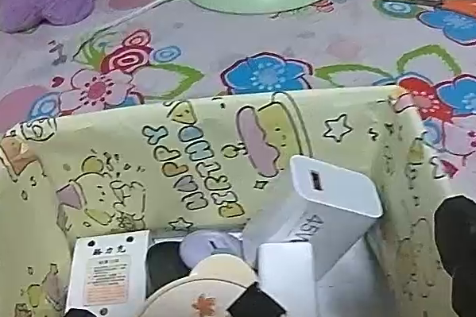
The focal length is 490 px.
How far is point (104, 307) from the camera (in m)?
0.222
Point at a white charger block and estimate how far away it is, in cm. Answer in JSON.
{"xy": [319, 202], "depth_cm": 21.1}
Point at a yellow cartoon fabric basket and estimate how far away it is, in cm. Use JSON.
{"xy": [182, 164], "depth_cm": 23.4}
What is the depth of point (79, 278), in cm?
23.5
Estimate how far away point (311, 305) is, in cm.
20.3
